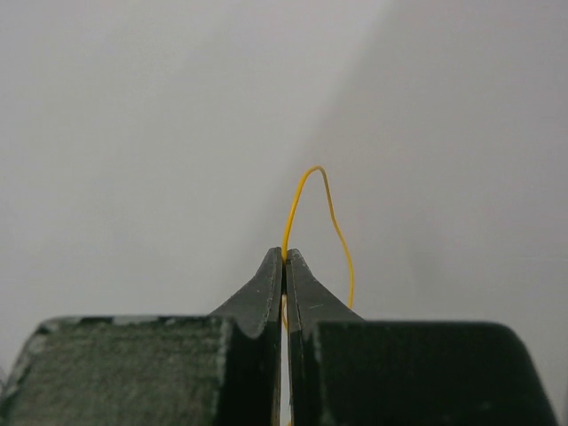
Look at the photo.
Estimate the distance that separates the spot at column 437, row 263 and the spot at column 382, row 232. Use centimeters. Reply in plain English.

The spot at column 437, row 263 and the spot at column 382, row 232 sit about 6.7 cm from each other.

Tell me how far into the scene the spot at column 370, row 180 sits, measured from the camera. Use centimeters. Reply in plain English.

The spot at column 370, row 180 appears at a camera distance of 35.6 cm.

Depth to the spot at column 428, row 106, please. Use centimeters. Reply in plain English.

Measured from the camera, the spot at column 428, row 106 is 31.2 cm away.

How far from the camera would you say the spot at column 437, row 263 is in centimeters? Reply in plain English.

The spot at column 437, row 263 appears at a camera distance of 36.7 cm.

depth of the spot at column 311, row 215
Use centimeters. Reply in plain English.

Along the camera's viewing axis, the spot at column 311, row 215 is 39.4 cm out.

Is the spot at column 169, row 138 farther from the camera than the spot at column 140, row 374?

Yes.

